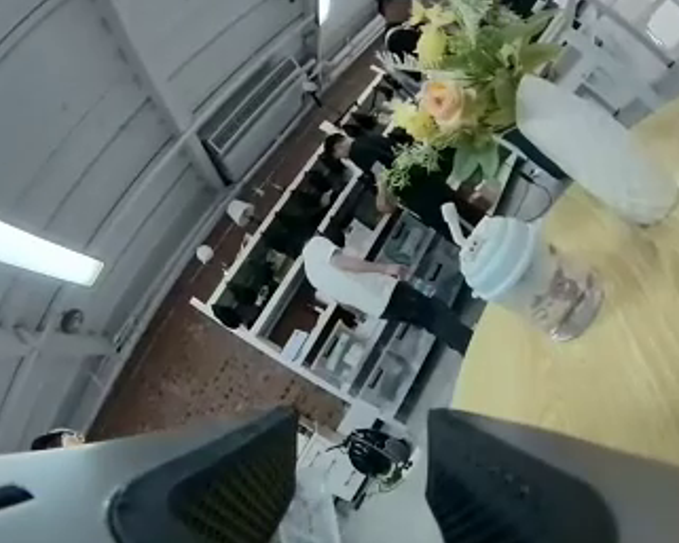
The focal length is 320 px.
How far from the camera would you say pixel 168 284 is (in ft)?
10.324

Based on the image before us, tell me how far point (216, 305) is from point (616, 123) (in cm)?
261.2

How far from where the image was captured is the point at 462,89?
0.771 feet

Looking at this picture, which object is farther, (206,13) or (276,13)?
(276,13)

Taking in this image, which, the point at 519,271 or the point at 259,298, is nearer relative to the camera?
the point at 519,271

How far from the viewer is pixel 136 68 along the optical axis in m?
1.654

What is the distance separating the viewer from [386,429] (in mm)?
2600

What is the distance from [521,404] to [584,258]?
0.668ft

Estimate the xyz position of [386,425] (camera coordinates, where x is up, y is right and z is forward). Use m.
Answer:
(-1.349, 0.391, 2.620)

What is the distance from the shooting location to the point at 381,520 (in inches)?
73.03

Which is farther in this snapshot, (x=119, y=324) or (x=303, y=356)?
(x=119, y=324)

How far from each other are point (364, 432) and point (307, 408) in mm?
994

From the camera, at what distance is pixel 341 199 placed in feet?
9.058

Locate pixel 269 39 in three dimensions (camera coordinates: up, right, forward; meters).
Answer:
(2.295, -0.725, 2.707)

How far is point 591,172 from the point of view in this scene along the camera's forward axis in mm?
243

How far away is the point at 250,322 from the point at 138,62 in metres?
2.044

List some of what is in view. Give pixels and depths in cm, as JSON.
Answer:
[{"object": "lid", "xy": [506, 252], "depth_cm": 28.6}]

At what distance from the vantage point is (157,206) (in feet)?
9.300
